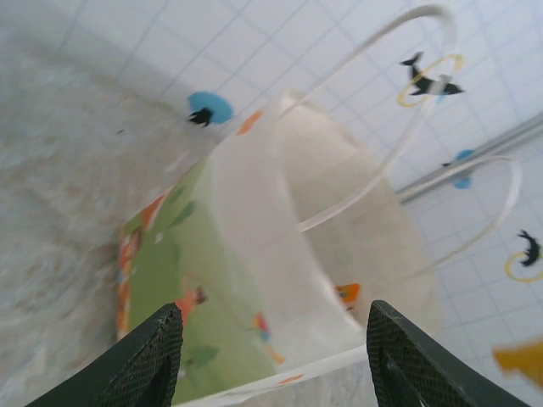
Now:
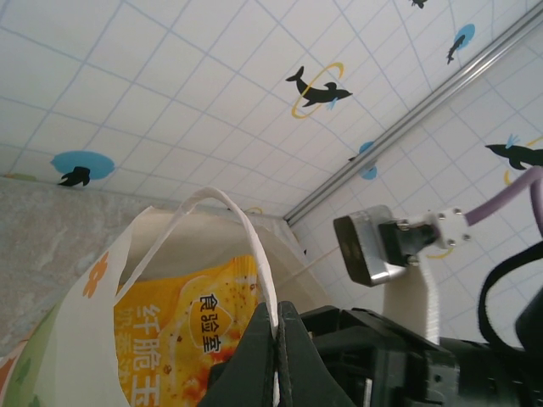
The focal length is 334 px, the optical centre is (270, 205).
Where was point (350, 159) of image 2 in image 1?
[444, 165]
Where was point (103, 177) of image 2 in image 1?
[221, 123]
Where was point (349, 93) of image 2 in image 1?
[462, 90]
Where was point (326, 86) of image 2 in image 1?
[439, 77]
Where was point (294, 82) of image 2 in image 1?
[409, 67]
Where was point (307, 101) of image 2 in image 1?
[416, 89]
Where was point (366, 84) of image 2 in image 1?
[480, 83]
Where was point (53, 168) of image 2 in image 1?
[188, 104]
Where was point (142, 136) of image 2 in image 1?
[262, 92]
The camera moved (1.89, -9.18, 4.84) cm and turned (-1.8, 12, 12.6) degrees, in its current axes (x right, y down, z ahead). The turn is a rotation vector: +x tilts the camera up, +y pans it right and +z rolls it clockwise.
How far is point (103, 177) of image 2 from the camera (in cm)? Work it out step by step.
Match in image 1: (221, 123)
Lens distortion: small
With the camera's turn undone = (221, 123) rotated by (1.8, -12, -12.6) degrees = (126, 128)
Parallax in y = 128 - 177 = -49 px
Pixels from centre = 128 - 205 = -77 px
Depth = (focal length * move down - pixels from centre * move ahead) / parallax = (334 * (-9.18) - (-77) * 4.84) / (-49) = (-3066.12 - (-372.68)) / (-49) = -2693.44 / (-49) = 55.0 cm
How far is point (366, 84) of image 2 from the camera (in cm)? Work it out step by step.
Match in image 1: (480, 83)
Lens distortion: small
With the camera's turn undone = (480, 83) rotated by (1.8, -12, -12.6) degrees = (366, 50)
Parallax in y = 50 - 84 = -34 px
Pixels from centre = 50 - 205 = -155 px
Depth = (focal length * move down - pixels from centre * move ahead) / parallax = (334 * (-9.18) - (-155) * 4.84) / (-34) = (-3066.12 - (-750.2)) / (-34) = -2315.92 / (-34) = 68.1 cm
